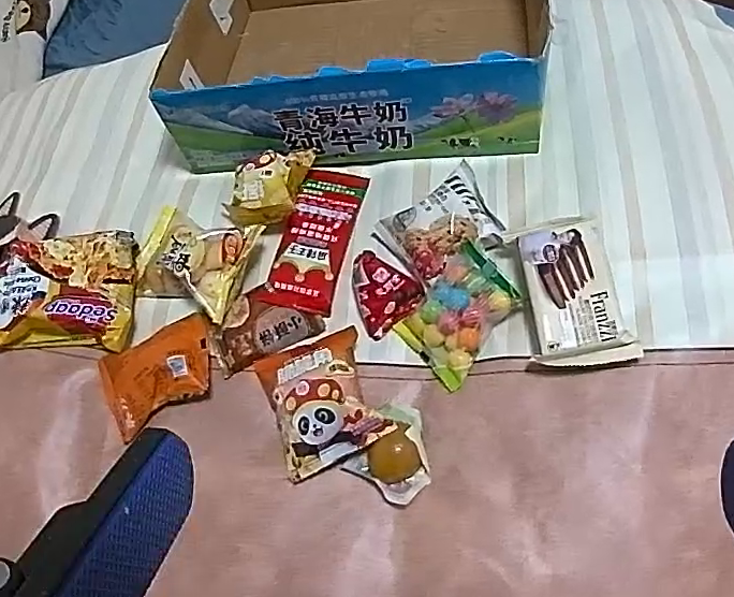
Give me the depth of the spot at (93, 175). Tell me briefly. About 61.2 cm.
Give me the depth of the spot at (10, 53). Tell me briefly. About 118.8 cm.
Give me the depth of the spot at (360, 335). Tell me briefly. About 49.3 cm.
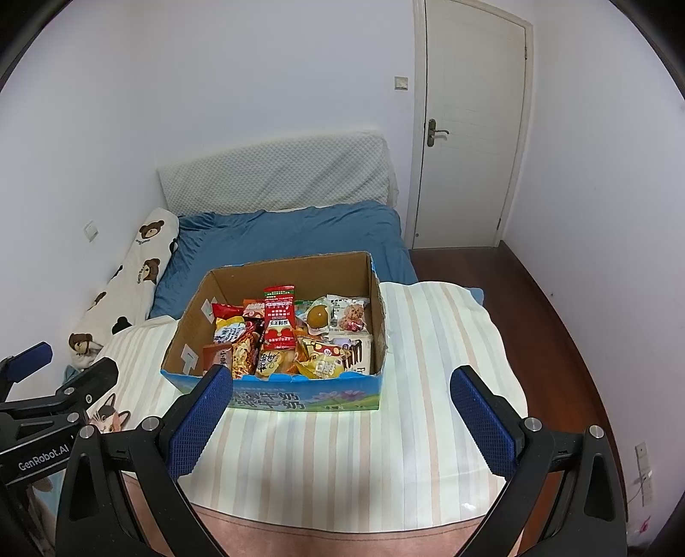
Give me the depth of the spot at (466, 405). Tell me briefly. About 8.8 cm.
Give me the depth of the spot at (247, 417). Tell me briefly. About 35.5 cm.
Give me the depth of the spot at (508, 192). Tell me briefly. About 155.5 cm.
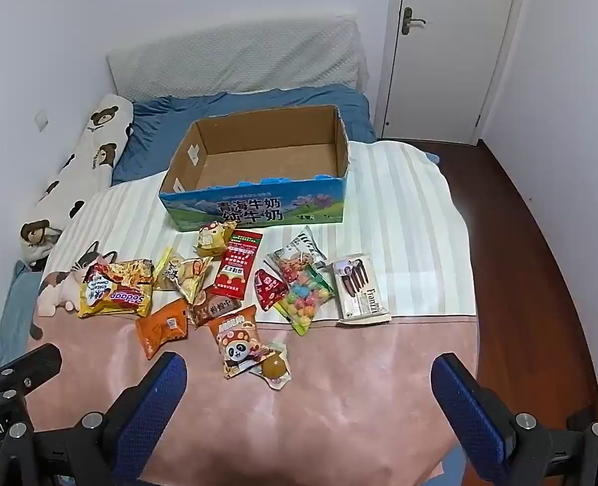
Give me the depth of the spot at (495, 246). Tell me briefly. About 143.4 cm.
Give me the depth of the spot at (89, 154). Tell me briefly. About 117.1 cm.
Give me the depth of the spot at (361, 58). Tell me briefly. About 148.3 cm.
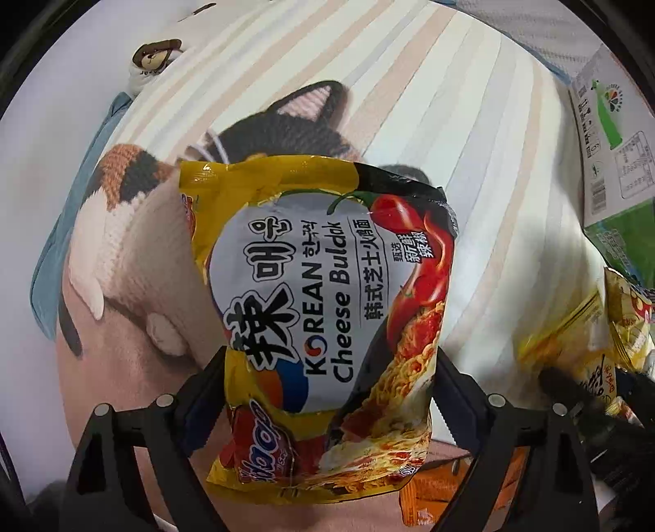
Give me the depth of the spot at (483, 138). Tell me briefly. About 12.9 cm.
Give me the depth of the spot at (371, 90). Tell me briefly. About 12.8 cm.
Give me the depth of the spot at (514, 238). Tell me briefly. About 13.0 cm.
